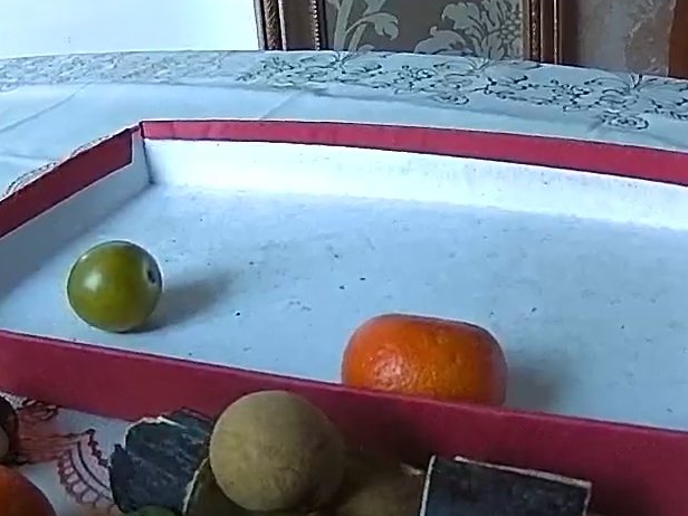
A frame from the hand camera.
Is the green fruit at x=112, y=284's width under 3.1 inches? Yes
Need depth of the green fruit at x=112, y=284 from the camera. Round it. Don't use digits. Eleven inches
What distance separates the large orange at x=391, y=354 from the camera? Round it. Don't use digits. Nine inches
